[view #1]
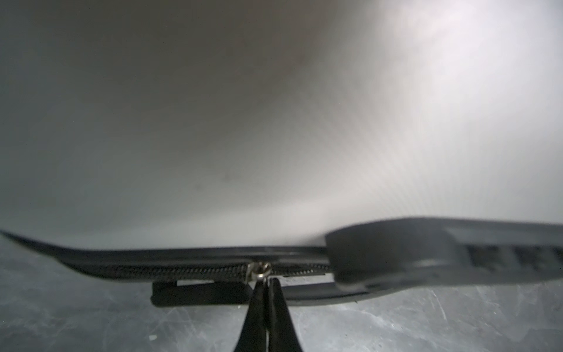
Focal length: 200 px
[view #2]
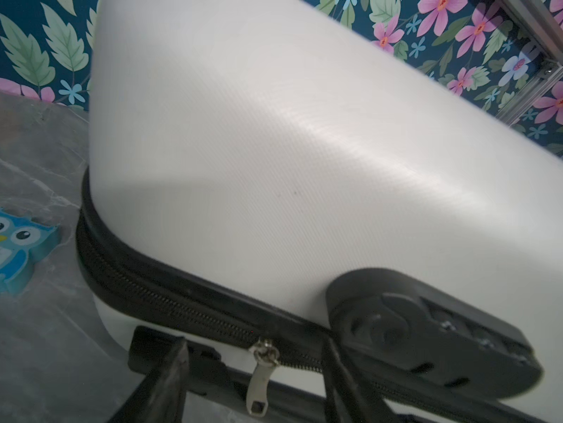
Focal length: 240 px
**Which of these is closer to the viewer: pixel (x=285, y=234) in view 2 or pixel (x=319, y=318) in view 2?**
Pixel (x=285, y=234) in view 2

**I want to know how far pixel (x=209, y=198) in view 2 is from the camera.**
7.6cm

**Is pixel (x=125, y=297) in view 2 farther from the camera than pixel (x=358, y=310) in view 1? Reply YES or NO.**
NO

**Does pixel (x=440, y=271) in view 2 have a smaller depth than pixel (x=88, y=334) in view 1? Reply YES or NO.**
YES

